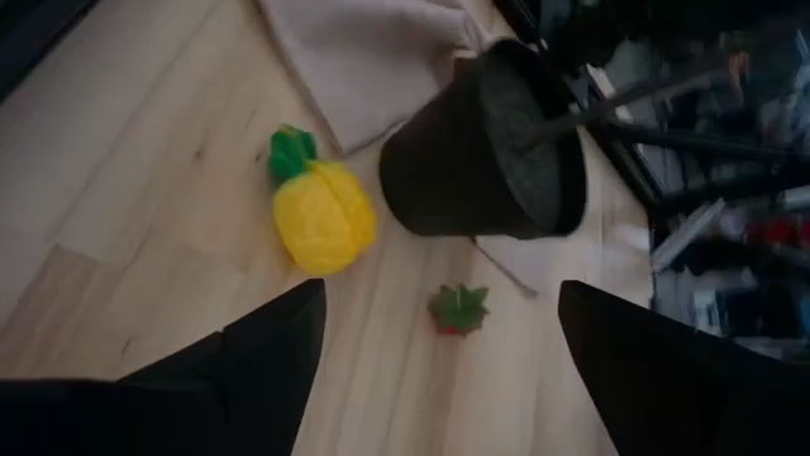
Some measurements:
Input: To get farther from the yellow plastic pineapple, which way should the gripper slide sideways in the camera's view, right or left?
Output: right
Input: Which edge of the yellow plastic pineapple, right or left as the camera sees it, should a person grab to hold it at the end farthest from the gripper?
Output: left
